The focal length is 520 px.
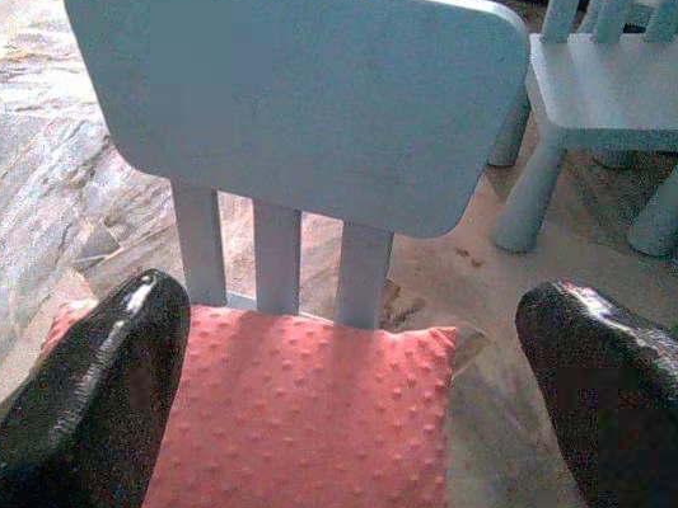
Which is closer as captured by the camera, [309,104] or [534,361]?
[534,361]

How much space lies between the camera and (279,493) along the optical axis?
1.318 feet

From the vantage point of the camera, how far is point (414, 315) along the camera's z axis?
0.973m

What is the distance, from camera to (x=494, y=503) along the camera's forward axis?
2.579 feet

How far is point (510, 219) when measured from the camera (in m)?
1.021

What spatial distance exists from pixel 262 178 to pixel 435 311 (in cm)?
59.5

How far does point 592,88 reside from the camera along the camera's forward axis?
91.3cm

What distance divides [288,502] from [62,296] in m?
0.815

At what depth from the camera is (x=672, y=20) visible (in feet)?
3.195

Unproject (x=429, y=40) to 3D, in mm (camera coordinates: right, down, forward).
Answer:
(61, -144, 352)

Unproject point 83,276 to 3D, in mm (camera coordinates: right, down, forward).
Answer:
(-535, 48, 1045)

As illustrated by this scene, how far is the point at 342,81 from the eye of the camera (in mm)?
389

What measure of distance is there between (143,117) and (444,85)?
277 mm

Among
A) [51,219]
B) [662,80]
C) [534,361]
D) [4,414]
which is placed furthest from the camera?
[51,219]

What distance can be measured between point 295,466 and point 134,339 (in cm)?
37.6

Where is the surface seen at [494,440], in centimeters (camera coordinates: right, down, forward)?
(25.2, 30.6, 84.1)

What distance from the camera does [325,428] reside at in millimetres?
433

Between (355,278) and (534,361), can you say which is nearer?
(534,361)

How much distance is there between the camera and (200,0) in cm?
38.6

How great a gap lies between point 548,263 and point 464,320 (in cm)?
22.3

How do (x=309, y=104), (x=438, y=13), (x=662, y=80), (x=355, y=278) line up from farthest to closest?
1. (x=662, y=80)
2. (x=355, y=278)
3. (x=309, y=104)
4. (x=438, y=13)

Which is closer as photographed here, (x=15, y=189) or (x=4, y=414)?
(x=4, y=414)

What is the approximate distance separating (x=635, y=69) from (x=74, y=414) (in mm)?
1104
